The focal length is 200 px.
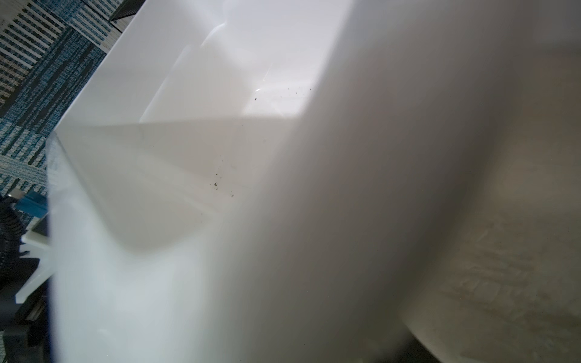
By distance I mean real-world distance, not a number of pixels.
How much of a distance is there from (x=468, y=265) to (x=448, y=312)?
3.1cm

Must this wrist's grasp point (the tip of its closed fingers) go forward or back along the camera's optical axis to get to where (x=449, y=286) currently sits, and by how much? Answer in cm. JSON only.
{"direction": "forward", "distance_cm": 4.0}

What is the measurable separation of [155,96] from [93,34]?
0.500m

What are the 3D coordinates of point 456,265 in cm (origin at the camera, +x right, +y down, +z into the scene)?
(11.3, 5.5, 13.7)

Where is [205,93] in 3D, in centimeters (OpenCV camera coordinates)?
(-12.5, -12.1, 31.2)

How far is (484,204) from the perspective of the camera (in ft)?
0.463

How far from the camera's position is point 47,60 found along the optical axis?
19.05 inches

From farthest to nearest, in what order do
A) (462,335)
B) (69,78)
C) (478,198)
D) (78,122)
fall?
(69,78) > (78,122) > (478,198) > (462,335)

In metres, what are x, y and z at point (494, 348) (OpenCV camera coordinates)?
(0.117, 0.089, 0.115)

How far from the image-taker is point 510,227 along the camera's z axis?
0.130 m

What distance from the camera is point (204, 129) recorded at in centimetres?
32.4

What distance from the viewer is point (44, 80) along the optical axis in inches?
19.08

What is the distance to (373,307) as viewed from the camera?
0.076m

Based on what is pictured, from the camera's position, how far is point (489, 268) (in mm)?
128

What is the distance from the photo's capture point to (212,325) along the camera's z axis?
0.227 m

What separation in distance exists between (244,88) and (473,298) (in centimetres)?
36.3

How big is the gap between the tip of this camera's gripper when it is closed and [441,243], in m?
0.123

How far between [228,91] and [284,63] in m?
0.104

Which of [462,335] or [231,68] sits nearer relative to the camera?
[462,335]

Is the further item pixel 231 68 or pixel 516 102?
pixel 231 68

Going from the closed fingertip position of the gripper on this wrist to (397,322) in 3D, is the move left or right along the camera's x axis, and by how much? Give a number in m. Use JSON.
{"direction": "right", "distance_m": 0.077}

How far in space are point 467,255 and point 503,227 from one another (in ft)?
0.090

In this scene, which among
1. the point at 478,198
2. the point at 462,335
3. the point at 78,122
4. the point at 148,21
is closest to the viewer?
the point at 462,335

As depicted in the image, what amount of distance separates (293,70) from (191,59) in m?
0.142

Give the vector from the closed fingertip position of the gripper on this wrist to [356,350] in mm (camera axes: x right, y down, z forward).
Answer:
(53, 69, 58)

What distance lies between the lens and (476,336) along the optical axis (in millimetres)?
120

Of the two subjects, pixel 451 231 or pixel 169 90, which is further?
pixel 169 90
